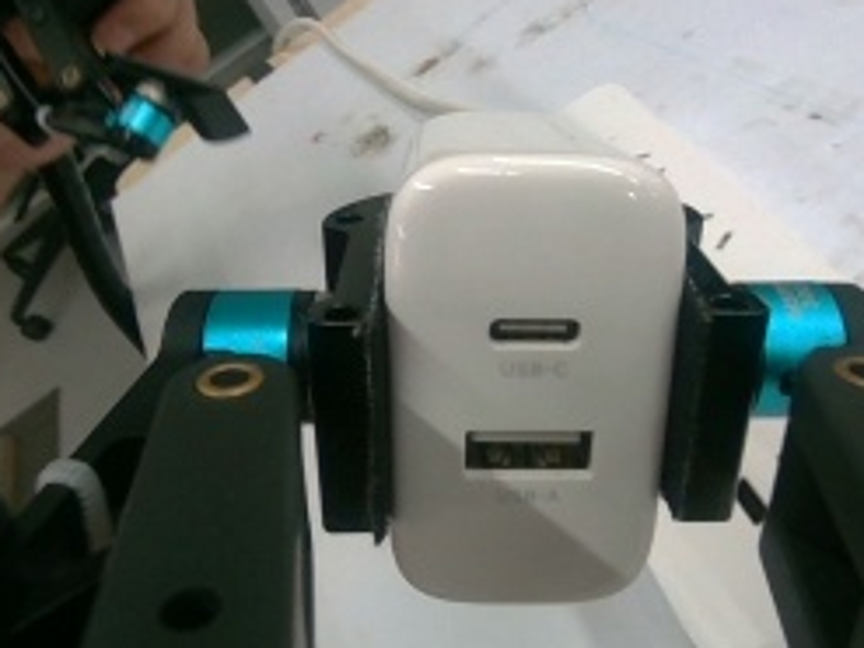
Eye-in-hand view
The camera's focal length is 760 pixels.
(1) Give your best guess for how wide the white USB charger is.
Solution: 3.3cm.
